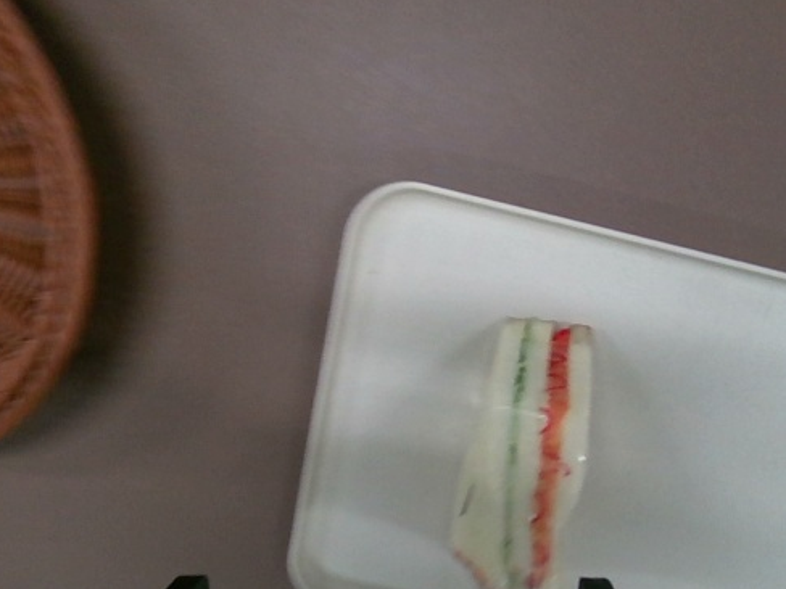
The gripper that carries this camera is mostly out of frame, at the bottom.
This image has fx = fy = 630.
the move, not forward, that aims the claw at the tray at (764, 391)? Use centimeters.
Correction is 19 cm right and 2 cm up.

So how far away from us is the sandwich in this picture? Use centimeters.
It's 30 cm away.

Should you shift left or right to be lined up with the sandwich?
Hmm, right.

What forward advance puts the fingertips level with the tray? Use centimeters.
19 cm more.

